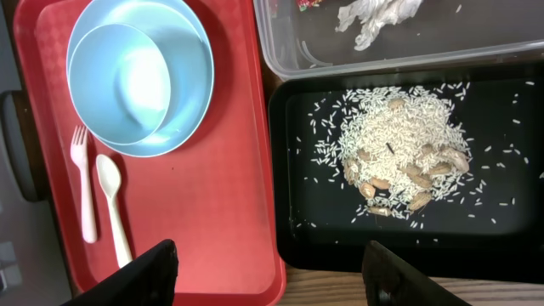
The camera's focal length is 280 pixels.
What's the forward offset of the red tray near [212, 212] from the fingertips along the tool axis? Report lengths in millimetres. 197 millimetres from the fingertips.
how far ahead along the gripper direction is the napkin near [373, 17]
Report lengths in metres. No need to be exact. 0.20 metres along the approach axis.
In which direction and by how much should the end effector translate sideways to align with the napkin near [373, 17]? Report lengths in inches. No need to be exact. About 4 inches right, I think.
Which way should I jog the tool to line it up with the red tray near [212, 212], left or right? Left, that's it.
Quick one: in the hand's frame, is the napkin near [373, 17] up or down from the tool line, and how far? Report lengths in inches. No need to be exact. The up/down move of the end effector in its own frame that lines it up with the napkin near [373, 17] is 3 inches up.
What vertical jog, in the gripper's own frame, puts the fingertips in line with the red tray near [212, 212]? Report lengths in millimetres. The up/down move of the end effector in its own frame that lines it up with the red tray near [212, 212] is 130 millimetres down.
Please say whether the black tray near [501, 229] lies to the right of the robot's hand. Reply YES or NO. YES
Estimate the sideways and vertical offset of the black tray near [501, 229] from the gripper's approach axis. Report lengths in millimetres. It's 225 millimetres right and 107 millimetres down in the gripper's frame.
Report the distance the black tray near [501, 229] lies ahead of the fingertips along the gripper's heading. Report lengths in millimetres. 140 millimetres.
